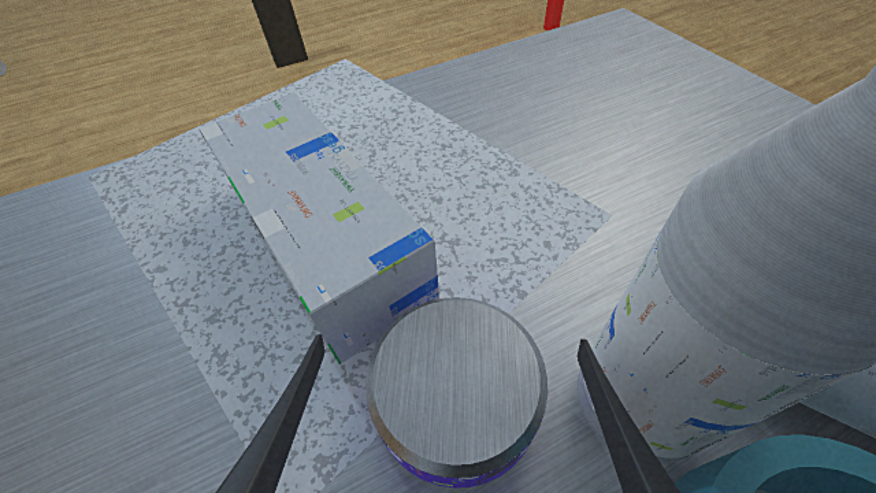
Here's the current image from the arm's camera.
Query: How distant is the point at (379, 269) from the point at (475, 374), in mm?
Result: 67mm
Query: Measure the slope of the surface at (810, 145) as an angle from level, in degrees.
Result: 65 deg
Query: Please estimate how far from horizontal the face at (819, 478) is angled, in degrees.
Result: 90 deg
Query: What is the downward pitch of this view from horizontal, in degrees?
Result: 52 deg
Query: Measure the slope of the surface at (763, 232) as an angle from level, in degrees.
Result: 64 deg
